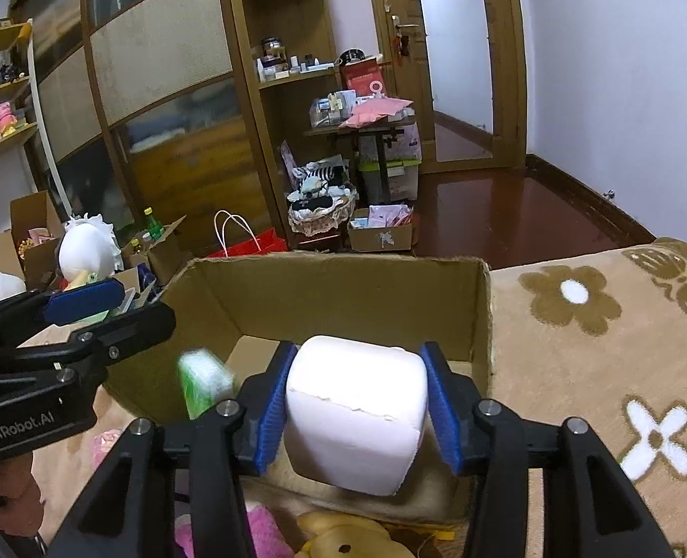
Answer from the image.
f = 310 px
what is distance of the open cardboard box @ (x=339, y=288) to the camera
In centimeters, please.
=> 22cm
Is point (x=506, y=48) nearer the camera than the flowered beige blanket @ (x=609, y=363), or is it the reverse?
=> The flowered beige blanket @ (x=609, y=363)
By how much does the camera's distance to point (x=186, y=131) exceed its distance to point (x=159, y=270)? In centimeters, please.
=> 17cm
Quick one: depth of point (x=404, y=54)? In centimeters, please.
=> 132cm
